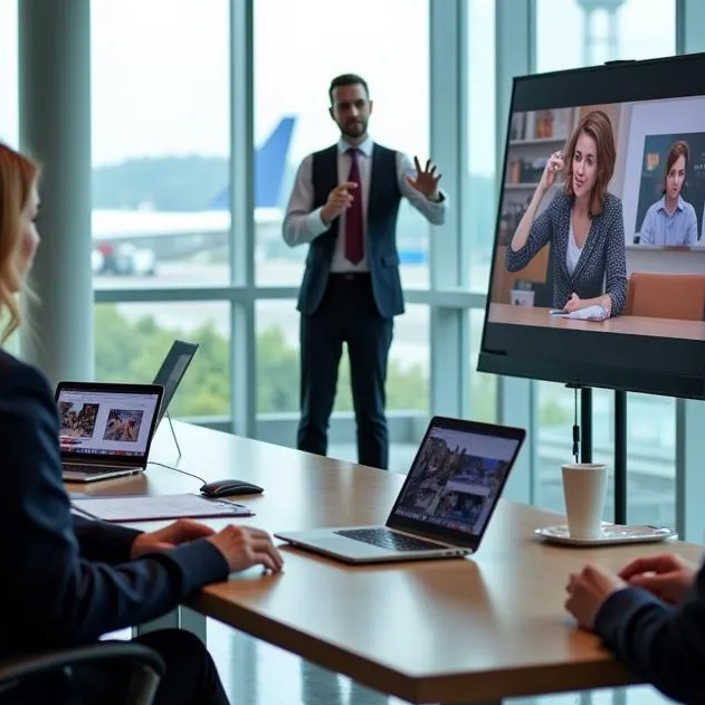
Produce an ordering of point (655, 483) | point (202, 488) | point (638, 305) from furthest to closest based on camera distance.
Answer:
point (655, 483)
point (638, 305)
point (202, 488)

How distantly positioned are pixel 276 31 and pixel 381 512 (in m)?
6.04

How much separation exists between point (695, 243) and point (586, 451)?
52cm

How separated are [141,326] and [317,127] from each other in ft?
4.60

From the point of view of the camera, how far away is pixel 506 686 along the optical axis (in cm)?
178

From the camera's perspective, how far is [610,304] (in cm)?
368

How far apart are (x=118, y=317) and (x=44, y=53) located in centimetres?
152

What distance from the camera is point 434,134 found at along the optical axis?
25.2ft

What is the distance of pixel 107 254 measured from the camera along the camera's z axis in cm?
820

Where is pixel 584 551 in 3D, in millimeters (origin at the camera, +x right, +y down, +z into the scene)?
(354, 303, 2460)

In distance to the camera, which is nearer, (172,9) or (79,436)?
(79,436)

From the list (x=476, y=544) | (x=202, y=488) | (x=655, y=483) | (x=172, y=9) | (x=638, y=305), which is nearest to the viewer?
(x=476, y=544)

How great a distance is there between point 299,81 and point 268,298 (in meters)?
1.17

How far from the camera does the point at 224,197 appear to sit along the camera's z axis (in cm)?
851

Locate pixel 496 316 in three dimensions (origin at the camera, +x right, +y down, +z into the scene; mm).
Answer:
(362, -90, 4036)

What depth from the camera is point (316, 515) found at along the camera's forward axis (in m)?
2.72

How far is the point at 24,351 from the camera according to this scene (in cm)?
761

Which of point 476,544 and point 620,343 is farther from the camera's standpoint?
point 620,343

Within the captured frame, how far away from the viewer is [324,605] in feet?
6.81

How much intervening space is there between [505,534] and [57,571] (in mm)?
903

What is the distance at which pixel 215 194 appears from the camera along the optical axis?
8.51m

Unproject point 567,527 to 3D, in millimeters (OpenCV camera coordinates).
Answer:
(345, 282, 2600)

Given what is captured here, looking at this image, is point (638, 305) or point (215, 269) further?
point (215, 269)
